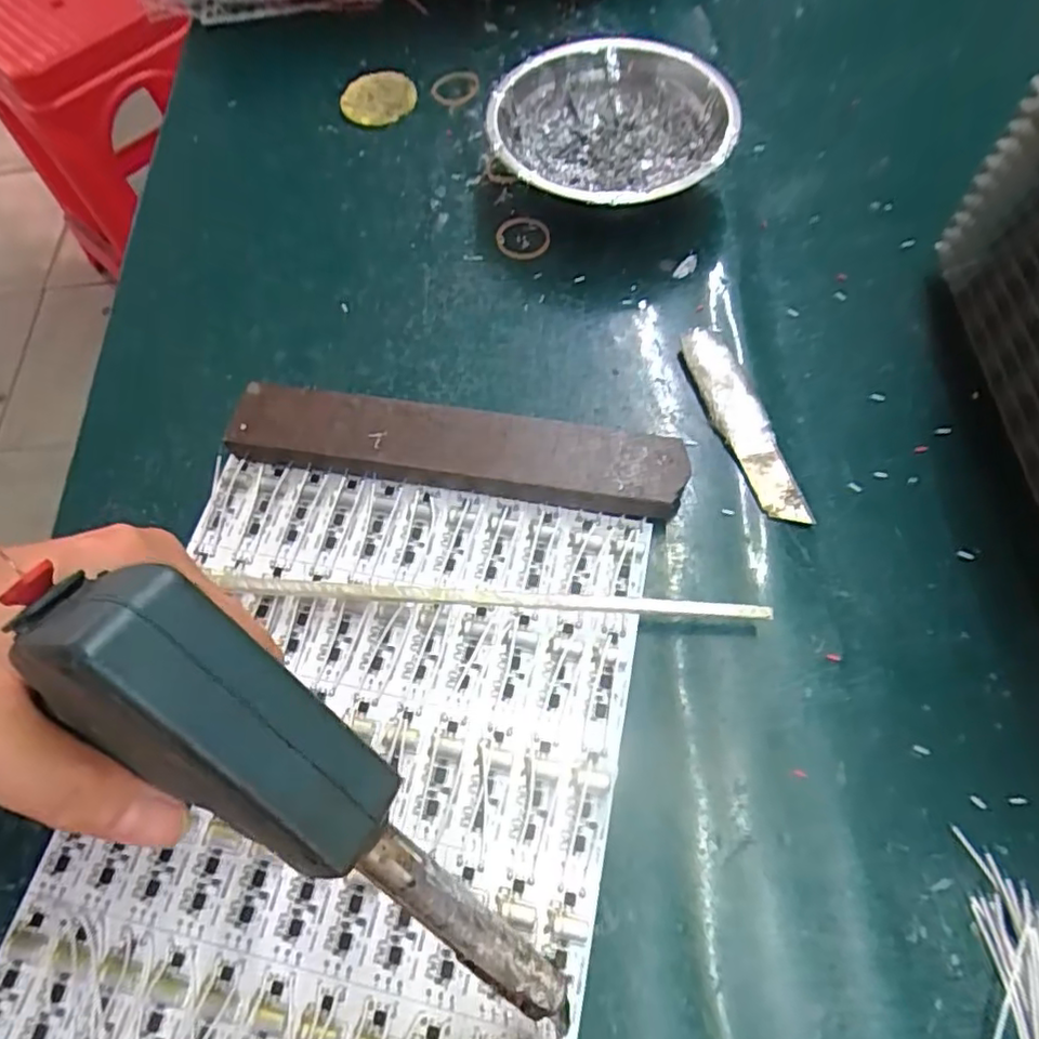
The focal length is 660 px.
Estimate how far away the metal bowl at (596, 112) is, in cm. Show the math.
Edges: (484, 122), (741, 122)
True span ≈ 13.5 cm
Span in pixels = 741 - 484 = 257 px
Distance from the camera = focal length * true span / span in pixels = 660 * 13.5 / 257 = 34.7 cm
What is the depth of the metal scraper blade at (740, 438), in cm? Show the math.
Edges: (689, 331), (798, 524)
True span ≈ 9.9 cm
Span in pixels = sqrt((798 - 689)^2 + (524 - 331)^2) = 222 px
Distance from the camera = focal length * true span / span in pixels = 660 * 9.9 / 222 = 29.4 cm
